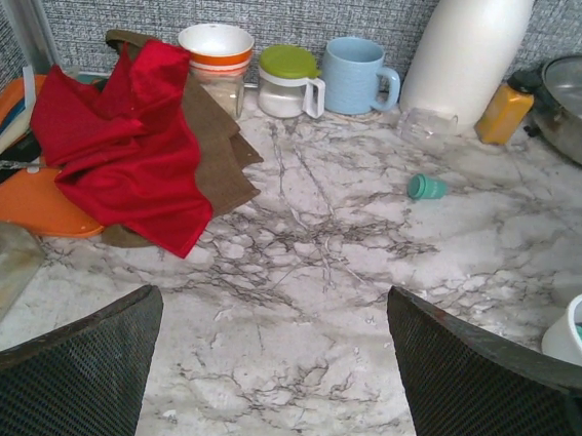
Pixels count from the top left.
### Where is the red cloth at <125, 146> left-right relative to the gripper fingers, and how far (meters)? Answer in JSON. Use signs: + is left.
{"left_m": 0.176}

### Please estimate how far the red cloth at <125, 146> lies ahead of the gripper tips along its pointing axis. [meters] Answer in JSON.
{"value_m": 0.321}

